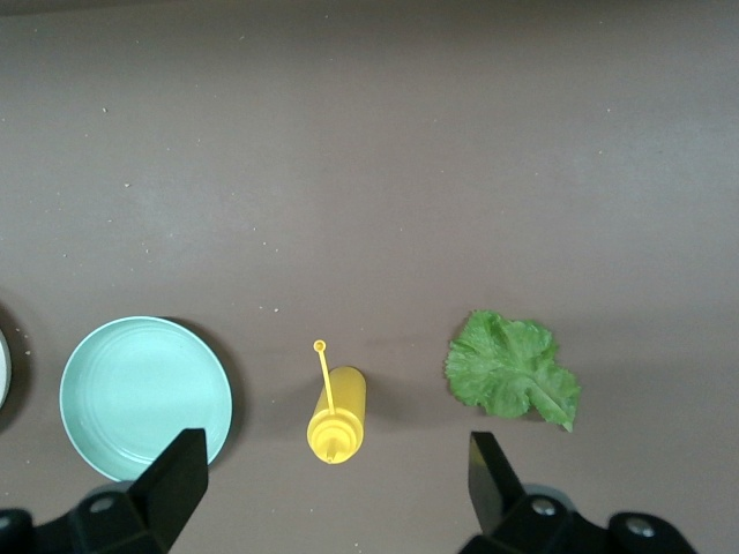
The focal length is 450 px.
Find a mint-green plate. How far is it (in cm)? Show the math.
Pixel: (142, 380)
Edges: (61, 414), (225, 376)
Span in pixels = √((225 − 61)² + (414 − 376)²) = 168 px
Physical span ≈ 19.5 cm
Distance = focal length × physical span / span in pixels = 450 × 19.5 / 168 = 52.2 cm
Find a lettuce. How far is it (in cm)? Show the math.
Pixel: (504, 369)
Edges: (450, 354), (576, 381)
Span in pixels = √((576 − 450)² + (381 − 354)²) = 129 px
Physical span ≈ 14.3 cm
Distance = focal length × physical span / span in pixels = 450 × 14.3 / 129 = 49.9 cm
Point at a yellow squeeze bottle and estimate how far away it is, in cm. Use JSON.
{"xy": [337, 421], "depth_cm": 36.7}
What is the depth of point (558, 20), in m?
0.478
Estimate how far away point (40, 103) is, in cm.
50.8
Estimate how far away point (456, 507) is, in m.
0.521
